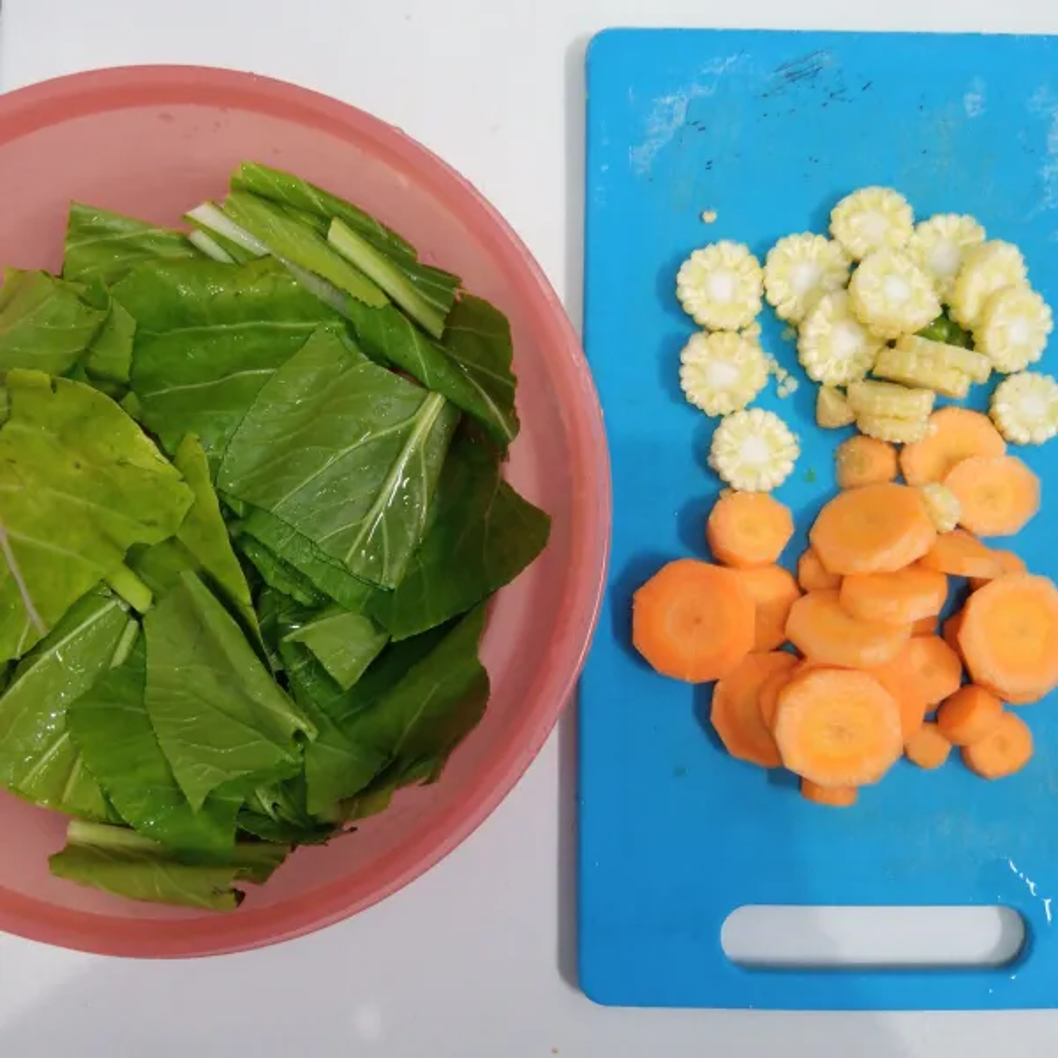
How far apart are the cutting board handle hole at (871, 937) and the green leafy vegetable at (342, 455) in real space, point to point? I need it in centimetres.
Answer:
21.2 cm
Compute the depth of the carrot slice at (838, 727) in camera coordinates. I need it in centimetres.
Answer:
44.4 cm
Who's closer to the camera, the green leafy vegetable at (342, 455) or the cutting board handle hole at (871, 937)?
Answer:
the green leafy vegetable
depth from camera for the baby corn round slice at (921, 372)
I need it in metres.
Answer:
0.451 m
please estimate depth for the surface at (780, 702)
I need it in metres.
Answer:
0.446 m
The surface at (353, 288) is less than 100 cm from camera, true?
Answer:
yep
